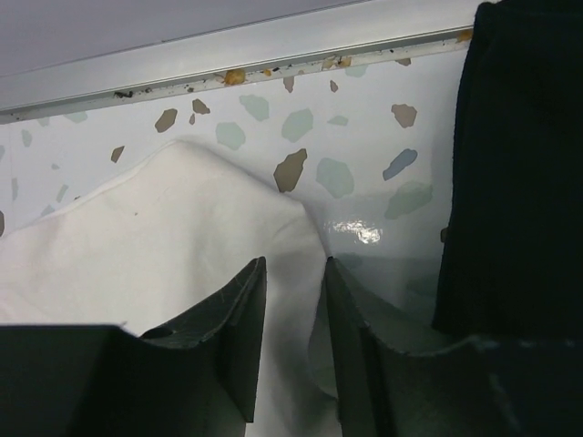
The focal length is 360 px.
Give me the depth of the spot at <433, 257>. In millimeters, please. I'd estimate 143 millimeters.
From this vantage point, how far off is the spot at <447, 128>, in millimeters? It's 141 millimeters away.
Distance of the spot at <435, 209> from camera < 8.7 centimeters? no
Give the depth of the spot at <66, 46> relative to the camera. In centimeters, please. Around 18.4 centimeters.
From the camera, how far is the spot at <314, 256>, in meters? Estimated at 0.152 meters.
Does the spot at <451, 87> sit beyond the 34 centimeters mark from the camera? no
